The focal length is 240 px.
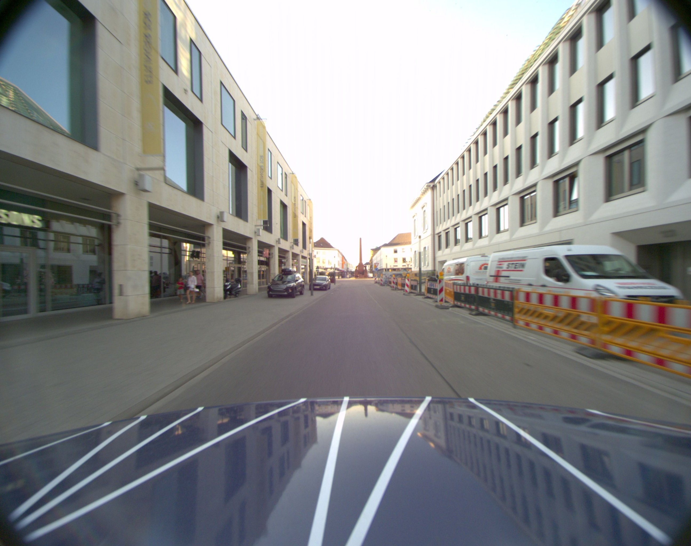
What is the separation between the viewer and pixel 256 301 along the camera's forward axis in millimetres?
14684

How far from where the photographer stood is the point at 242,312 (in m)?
10.7

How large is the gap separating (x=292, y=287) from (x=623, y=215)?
623 inches

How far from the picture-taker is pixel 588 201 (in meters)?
10.6

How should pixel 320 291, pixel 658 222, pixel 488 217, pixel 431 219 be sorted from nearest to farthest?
pixel 658 222 → pixel 488 217 → pixel 320 291 → pixel 431 219

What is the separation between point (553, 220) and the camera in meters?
12.7

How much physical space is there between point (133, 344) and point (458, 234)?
2595 centimetres

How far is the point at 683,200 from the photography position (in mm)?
7499

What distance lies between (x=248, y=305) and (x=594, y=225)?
16366 millimetres

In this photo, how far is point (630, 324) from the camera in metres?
3.85

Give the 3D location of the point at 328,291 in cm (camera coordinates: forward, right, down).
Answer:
(2409, -180, 157)

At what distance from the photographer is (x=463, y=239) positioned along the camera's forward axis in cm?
2337

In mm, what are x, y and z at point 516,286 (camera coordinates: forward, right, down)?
(8978, 6271, 383)

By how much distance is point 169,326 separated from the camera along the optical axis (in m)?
7.87

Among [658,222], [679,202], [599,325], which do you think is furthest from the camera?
[658,222]

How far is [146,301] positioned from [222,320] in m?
2.81

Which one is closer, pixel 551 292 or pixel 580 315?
pixel 580 315

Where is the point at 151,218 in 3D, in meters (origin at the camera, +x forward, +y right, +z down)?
(11.07, -8.91, -2.60)

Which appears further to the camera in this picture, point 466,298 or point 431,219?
point 431,219

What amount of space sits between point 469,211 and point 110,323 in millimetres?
24614

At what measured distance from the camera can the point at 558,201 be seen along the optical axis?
1259 centimetres

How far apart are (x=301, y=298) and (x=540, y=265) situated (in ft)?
42.9

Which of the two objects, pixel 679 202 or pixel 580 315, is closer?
pixel 580 315
